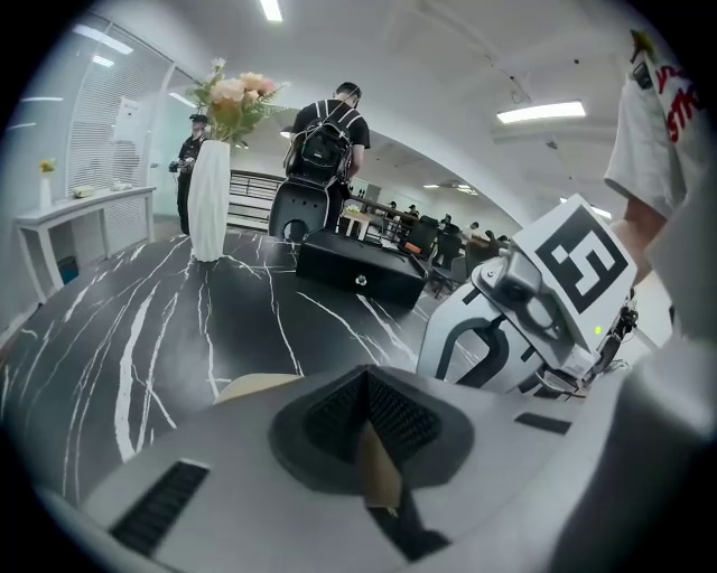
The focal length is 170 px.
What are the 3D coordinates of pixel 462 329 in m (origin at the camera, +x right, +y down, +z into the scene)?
(0.080, 0.035, 0.120)

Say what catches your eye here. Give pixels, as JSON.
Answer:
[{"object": "beige strip", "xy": [379, 469]}]

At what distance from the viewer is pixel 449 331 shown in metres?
0.12

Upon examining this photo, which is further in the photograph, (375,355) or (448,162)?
(448,162)

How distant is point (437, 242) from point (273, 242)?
2.58 m

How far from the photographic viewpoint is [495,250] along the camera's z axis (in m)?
0.93

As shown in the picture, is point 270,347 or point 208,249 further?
point 208,249

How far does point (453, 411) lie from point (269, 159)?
4.80 metres

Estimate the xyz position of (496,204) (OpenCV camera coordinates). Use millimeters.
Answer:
(3241, -1935, 3164)

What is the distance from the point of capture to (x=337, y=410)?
7.4 centimetres

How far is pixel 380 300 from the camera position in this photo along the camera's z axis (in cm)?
33.4

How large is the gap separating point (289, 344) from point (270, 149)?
4742mm

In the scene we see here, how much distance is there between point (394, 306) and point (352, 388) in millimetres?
256

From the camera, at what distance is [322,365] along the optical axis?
0.17 metres

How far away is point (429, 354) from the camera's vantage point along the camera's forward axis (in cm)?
12.6

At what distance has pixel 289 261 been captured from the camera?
363mm

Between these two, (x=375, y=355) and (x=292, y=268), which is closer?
(x=375, y=355)

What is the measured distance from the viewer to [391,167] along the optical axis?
3587 mm
